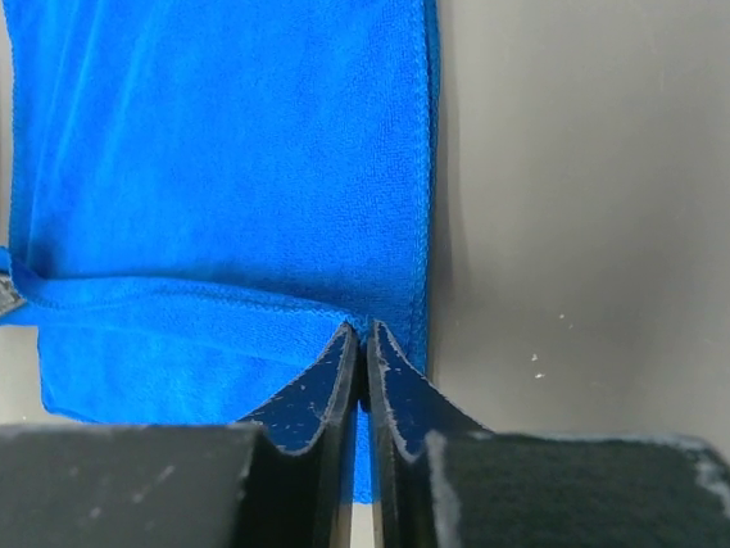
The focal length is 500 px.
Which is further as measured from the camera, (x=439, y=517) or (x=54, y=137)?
(x=54, y=137)

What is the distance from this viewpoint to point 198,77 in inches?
9.03

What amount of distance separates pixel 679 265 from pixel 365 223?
97 millimetres

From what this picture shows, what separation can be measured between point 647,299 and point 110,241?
25.7 cm

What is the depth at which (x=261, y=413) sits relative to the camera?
8.3cm

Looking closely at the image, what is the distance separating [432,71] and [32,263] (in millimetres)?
290

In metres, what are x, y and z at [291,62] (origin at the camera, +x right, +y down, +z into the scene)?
(-0.029, -0.083, 0.196)

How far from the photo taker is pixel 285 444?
2.69 inches

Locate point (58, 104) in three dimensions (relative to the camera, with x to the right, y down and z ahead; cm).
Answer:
(-18.6, -10.3, 30.4)

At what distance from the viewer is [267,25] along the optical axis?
0.203 metres

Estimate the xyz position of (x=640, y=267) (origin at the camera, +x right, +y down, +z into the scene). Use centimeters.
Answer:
(7.3, -0.2, 13.1)

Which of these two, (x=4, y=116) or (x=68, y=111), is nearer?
(x=68, y=111)

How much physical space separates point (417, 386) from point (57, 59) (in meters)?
0.332

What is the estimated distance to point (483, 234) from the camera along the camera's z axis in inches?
6.17

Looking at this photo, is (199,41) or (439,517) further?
(199,41)

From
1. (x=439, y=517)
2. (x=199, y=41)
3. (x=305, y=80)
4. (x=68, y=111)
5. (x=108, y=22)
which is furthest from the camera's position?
(x=68, y=111)

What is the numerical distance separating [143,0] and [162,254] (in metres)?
0.131

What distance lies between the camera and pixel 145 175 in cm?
25.5

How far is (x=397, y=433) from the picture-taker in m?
0.072

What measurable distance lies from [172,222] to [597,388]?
19.8cm

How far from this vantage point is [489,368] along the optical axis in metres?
0.157

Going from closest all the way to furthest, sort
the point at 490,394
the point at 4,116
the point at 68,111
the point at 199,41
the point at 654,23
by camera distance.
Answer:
1. the point at 654,23
2. the point at 490,394
3. the point at 199,41
4. the point at 68,111
5. the point at 4,116

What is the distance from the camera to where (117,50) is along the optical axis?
268mm
